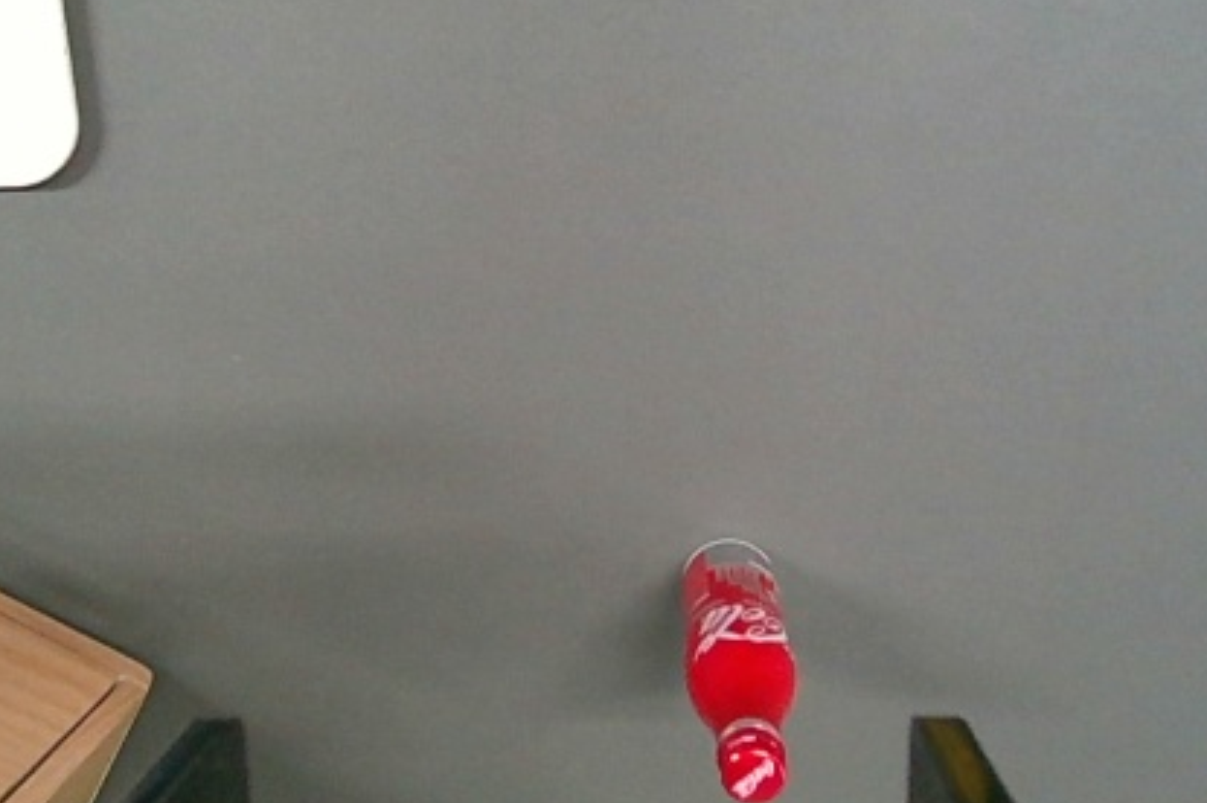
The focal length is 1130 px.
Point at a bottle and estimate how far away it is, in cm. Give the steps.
Pixel: (743, 673)
Edge pixels: (687, 675), (794, 671)
Apparent span = √((794 - 687)² + (675 - 671)²) = 107 px
True span ≈ 4.9 cm
Depth = focal length · true span / apparent span = 1130 · 4.9 / 107 = 51.7 cm
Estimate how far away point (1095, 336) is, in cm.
59.7
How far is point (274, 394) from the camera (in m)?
0.602
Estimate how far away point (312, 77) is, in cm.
56.4
